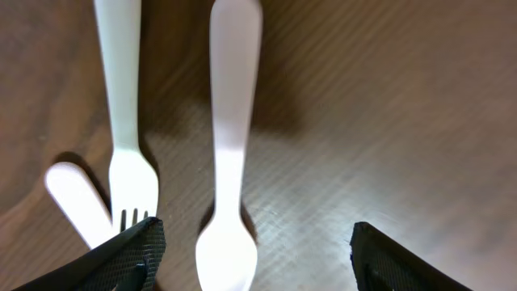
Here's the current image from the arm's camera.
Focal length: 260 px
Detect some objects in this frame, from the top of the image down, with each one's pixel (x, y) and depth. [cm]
1. white plastic fork: [133, 181]; 13.7 cm
2. white plastic spoon: [69, 186]; 14.1 cm
3. white plastic spoon: [226, 252]; 14.6 cm

